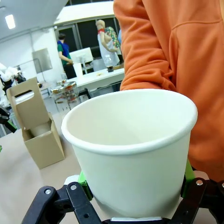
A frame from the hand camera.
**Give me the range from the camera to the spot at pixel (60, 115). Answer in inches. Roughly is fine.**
31 inches.

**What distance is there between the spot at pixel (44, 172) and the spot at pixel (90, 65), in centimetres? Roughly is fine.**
519 centimetres.

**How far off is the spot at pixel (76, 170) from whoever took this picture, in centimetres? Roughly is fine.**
38 centimetres.

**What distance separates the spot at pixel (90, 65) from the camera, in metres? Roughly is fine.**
5.29 metres.

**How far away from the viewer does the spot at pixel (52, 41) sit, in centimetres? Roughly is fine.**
571 centimetres.

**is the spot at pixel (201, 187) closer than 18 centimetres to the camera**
Yes.

